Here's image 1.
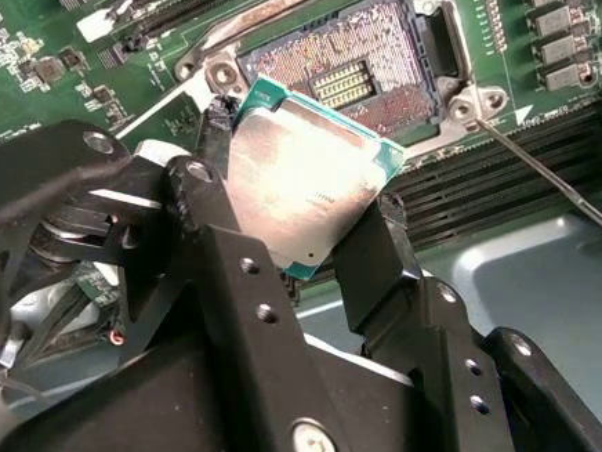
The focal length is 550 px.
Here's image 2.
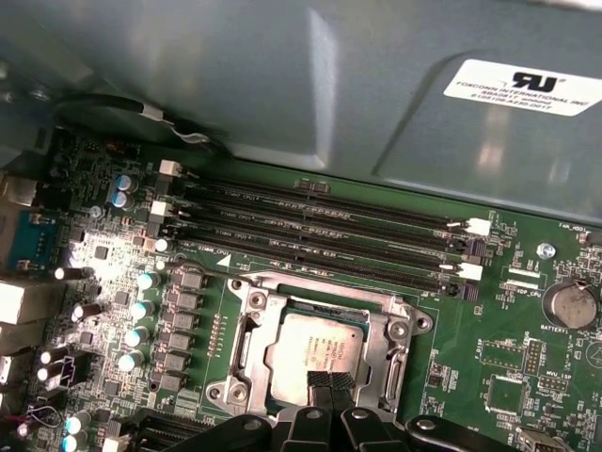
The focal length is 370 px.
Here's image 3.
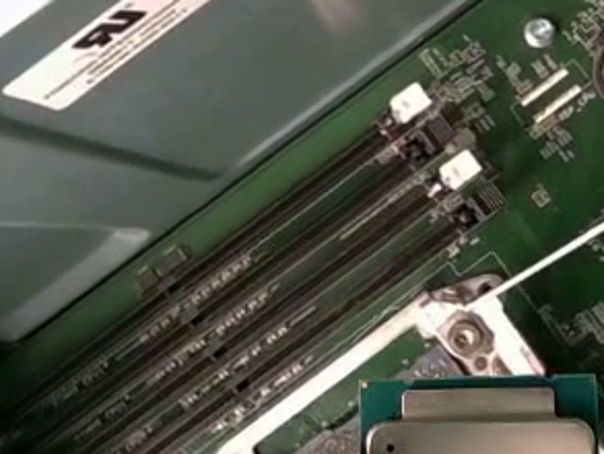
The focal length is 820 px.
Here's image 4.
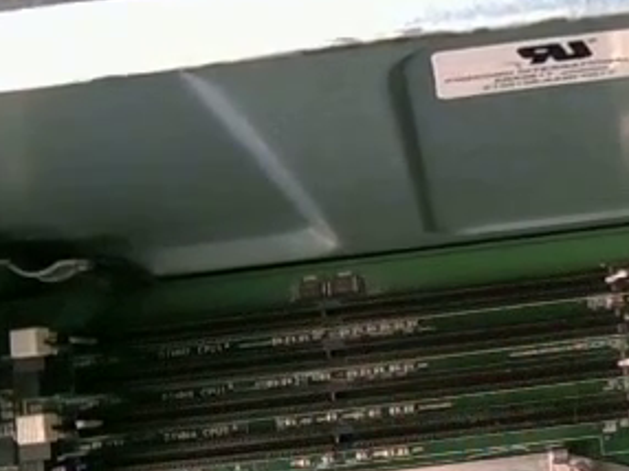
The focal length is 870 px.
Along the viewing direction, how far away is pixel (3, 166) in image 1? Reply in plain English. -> Looking through the camera, pixel (3, 166) in image 1 is about 0.084 meters away.
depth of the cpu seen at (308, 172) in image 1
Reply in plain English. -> Looking through the camera, the cpu seen at (308, 172) in image 1 is about 0.140 meters away.
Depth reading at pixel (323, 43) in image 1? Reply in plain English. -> Relative to the camera, pixel (323, 43) in image 1 sits at a depth of 0.180 meters.
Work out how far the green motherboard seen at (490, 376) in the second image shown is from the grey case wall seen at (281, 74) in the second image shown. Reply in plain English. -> Between the green motherboard seen at (490, 376) in the second image shown and the grey case wall seen at (281, 74) in the second image shown, the distance is 0.167 meters.
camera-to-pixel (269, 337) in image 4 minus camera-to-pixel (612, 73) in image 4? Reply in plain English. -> Measured from the camera, pixel (269, 337) in image 4 sits behind pixel (612, 73) in image 4 by 0.106 meters.
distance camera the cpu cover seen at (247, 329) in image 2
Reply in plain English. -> The image puts the cpu cover seen at (247, 329) in image 2 at a depth of 0.184 meters.
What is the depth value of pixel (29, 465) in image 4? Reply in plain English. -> Measured from the camera, pixel (29, 465) in image 4 is 0.206 meters away.
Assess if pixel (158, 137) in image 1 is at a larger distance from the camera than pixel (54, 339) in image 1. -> No
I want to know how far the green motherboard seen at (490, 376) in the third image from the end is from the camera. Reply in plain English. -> The z-distance from the camera to the green motherboard seen at (490, 376) in the third image from the end is 0.178 meters.
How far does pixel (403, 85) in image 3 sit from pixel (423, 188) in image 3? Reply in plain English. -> The estimated distance from pixel (403, 85) in image 3 to pixel (423, 188) in image 3 is 0.028 meters.
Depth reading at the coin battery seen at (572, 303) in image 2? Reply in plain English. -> Relative to the camera, the coin battery seen at (572, 303) in image 2 sits at a depth of 0.172 meters.
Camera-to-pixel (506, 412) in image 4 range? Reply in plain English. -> The camera sees pixel (506, 412) in image 4 at a depth of 0.204 meters.
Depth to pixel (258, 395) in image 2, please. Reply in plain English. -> From where the picture was taken, pixel (258, 395) in image 2 is about 0.177 meters away.
